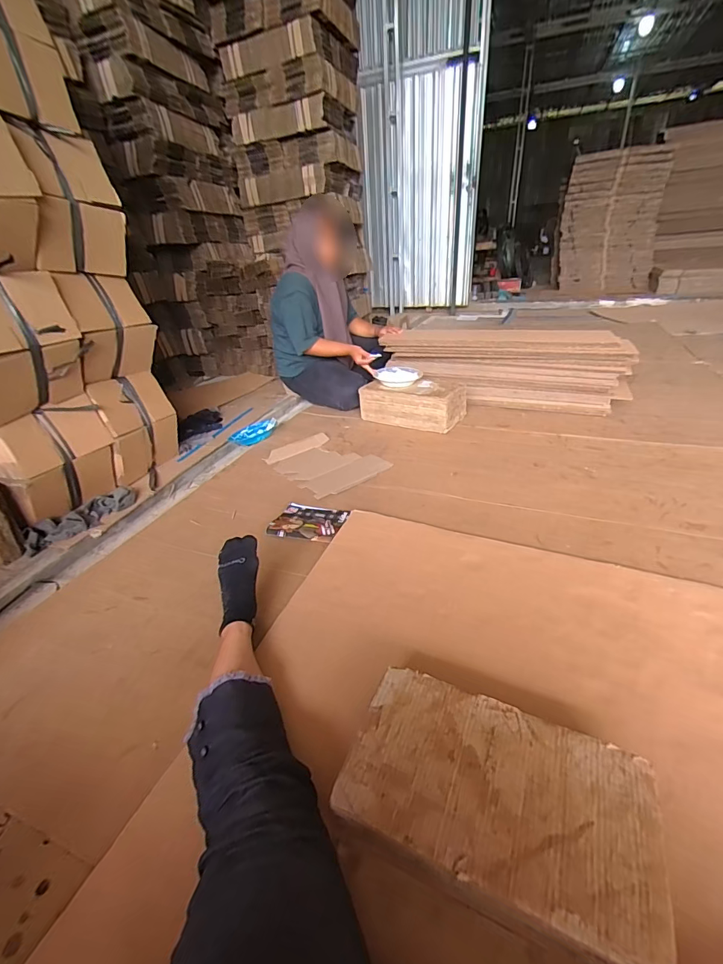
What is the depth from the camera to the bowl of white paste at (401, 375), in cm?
178.7
